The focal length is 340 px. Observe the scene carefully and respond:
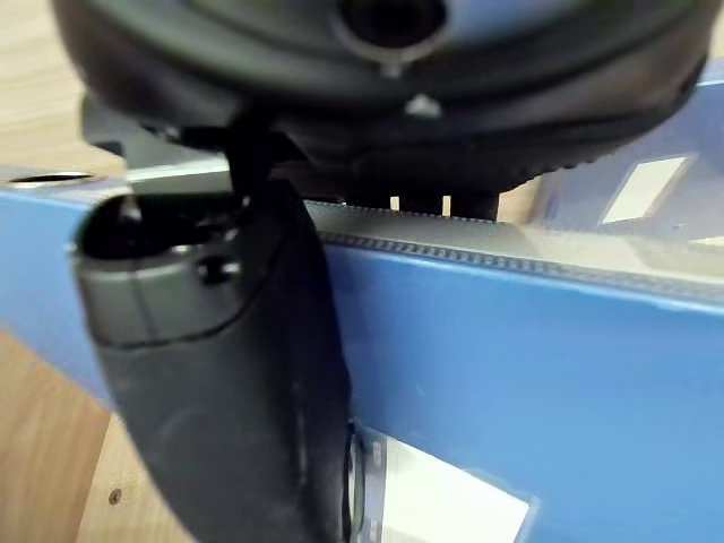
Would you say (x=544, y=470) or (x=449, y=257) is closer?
(x=449, y=257)

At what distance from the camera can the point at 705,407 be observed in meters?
0.06

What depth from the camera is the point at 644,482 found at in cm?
7.8

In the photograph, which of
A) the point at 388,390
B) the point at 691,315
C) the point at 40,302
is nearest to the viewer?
the point at 691,315

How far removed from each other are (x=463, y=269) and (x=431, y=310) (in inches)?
0.42

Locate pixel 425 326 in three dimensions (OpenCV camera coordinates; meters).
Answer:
(0.012, 0.010, 0.070)

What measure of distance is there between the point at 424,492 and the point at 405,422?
1.10 inches

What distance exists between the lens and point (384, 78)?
0.155 ft

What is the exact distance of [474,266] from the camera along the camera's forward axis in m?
0.06

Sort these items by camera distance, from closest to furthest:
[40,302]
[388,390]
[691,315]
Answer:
1. [691,315]
2. [388,390]
3. [40,302]

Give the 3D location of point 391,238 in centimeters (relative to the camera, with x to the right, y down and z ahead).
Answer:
(0.5, -0.8, 7.4)

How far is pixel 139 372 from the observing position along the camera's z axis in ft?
0.17

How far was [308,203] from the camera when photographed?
84mm

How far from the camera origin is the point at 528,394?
70mm

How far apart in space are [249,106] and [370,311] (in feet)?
0.14

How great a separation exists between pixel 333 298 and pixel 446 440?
4.7cm

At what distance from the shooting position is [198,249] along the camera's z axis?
45 millimetres

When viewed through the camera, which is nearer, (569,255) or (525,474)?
(569,255)

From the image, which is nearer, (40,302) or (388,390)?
(388,390)

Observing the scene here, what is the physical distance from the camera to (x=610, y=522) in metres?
0.08

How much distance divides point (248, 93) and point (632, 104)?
0.06 metres

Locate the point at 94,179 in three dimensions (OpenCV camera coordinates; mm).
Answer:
(-99, -35, 124)

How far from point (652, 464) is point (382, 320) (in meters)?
0.07
